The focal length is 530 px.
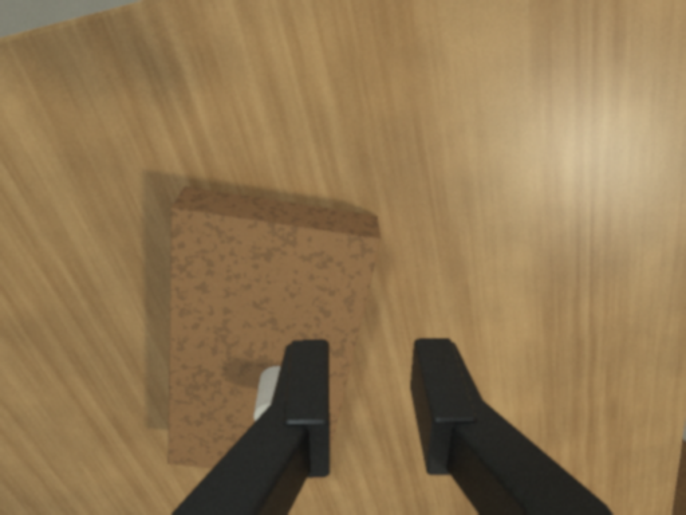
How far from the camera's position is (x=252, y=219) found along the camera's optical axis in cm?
22.1

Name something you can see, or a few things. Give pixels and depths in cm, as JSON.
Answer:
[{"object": "box", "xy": [255, 307], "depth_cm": 24.2}]

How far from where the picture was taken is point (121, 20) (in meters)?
0.203

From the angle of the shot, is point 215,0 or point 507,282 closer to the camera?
point 215,0

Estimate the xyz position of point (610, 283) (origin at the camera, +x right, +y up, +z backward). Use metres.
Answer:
(0.134, -0.013, -0.268)

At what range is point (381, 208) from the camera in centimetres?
24.5

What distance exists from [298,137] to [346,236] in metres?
0.047

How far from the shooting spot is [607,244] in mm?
256

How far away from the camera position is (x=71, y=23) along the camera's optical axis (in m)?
0.204

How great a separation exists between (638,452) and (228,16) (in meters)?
0.338

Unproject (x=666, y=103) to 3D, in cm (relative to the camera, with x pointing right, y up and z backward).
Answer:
(13.5, 6.4, -22.2)

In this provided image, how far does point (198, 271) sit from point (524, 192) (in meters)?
0.150

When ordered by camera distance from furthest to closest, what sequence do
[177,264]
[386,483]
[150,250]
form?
[386,483] → [150,250] → [177,264]

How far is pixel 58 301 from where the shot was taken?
0.268 meters

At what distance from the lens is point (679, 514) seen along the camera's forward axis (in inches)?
51.33

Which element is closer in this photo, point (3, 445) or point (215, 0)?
point (215, 0)

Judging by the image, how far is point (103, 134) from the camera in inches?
8.87

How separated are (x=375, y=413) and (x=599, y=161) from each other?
0.593 feet
